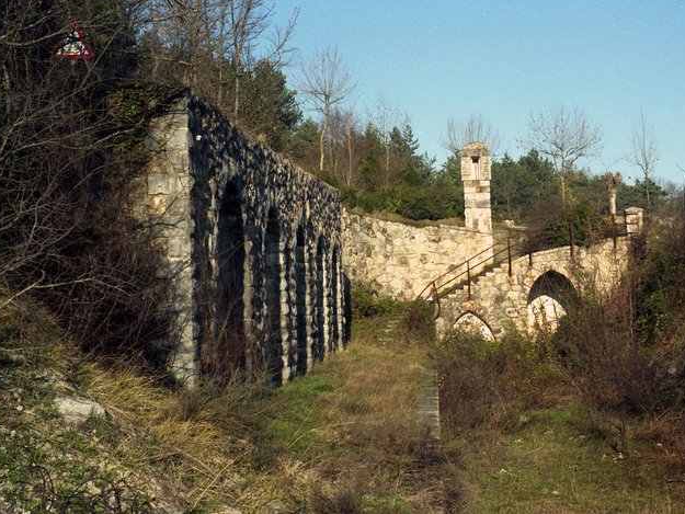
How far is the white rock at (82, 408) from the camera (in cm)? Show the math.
Edge pixels: (54, 406), (105, 414)
Real span ≈ 33.4 cm
Span in the image = √((105 − 54)² + (414 − 406)²) = 52 px
Focal length ≈ 850 px
Distance = focal length × real span / span in the image = 850 × 33.4 / 52 = 546.0 cm
